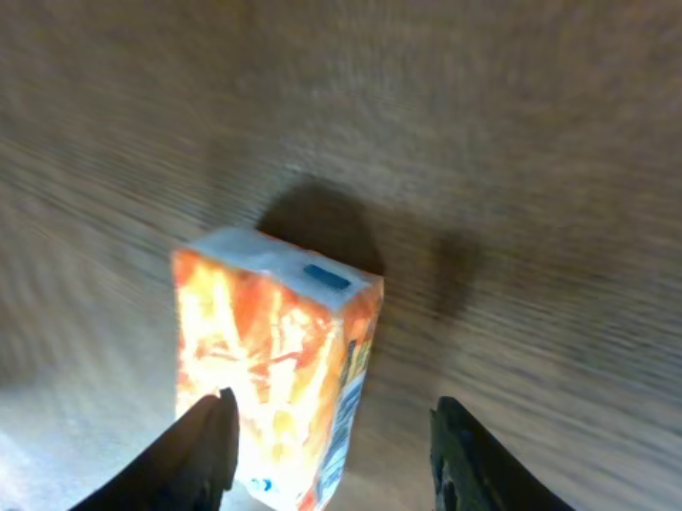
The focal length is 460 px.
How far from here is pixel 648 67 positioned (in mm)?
80

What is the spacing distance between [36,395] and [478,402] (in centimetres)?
27.5

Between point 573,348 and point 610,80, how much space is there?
0.05 meters

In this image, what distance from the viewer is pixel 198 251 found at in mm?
113

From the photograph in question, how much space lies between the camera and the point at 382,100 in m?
0.11

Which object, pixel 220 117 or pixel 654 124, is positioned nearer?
pixel 654 124

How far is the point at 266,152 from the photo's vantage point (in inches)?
5.03

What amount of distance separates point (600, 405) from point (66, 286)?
21.6 cm

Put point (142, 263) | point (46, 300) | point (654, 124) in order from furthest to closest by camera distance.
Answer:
point (46, 300)
point (142, 263)
point (654, 124)

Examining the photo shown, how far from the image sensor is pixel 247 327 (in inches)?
4.29

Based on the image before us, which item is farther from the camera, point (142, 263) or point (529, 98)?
point (142, 263)

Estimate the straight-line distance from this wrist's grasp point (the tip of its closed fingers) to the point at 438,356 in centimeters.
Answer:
3.8

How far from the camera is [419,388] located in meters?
0.12

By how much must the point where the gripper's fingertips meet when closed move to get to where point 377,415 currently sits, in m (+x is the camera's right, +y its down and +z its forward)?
(0.015, 0.012, 0.039)

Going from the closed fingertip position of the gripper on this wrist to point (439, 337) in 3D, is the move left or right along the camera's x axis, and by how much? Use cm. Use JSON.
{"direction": "right", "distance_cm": 2.9}

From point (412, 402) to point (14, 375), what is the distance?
0.908 ft

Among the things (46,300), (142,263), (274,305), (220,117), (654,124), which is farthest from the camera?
(46,300)

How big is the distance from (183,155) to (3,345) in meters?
0.23

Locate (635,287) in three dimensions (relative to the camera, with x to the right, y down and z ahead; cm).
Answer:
(5.7, 0.6, 9.1)

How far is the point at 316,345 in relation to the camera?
0.334ft

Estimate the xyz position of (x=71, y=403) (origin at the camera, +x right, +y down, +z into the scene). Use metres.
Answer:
(-0.149, 0.082, 0.248)

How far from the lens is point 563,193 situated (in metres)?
0.09

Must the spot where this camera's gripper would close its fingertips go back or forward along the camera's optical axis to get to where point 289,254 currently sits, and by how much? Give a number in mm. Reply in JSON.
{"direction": "forward", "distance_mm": 20}

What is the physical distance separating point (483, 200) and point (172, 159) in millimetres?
100

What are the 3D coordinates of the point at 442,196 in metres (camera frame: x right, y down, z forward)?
(0.023, -0.013, 0.106)

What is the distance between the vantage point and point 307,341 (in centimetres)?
10.2
